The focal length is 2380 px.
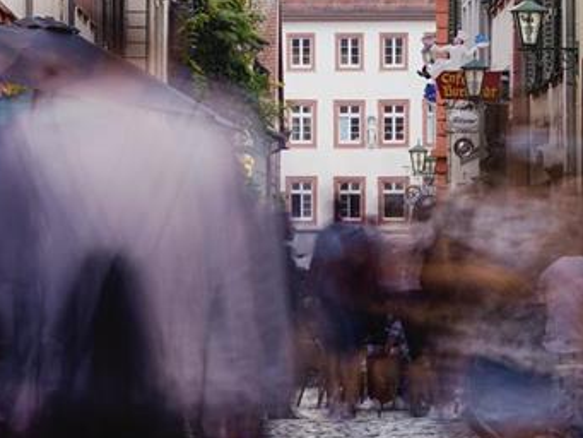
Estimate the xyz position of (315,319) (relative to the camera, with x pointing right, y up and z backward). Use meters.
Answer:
(0.17, -0.72, -17.13)

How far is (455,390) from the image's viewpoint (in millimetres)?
16903

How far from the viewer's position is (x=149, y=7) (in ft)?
59.4

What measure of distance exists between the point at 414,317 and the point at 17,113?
6760mm

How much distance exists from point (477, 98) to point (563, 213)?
14.7m

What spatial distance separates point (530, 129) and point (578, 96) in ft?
41.6

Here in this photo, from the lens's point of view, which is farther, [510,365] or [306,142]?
[306,142]

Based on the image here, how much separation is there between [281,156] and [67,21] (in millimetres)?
1544

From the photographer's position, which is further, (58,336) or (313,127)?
(313,127)

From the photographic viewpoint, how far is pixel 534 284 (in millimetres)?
8606

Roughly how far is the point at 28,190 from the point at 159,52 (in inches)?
441

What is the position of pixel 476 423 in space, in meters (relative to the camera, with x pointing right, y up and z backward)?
(0.64, -0.70, -8.15)

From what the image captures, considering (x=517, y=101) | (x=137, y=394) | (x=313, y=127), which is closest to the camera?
(x=137, y=394)

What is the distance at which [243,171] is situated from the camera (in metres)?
9.77

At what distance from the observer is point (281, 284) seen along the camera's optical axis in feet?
28.1

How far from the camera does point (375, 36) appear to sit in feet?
51.1

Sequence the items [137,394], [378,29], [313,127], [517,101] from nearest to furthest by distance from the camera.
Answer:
[137,394] < [313,127] < [378,29] < [517,101]

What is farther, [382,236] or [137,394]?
[382,236]

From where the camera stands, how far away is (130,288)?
814cm

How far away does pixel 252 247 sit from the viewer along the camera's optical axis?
8.50 meters

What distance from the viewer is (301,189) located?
576 inches

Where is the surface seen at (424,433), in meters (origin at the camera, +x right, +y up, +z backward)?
(0.89, -1.43, -15.78)

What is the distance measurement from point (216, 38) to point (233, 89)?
5.60 meters
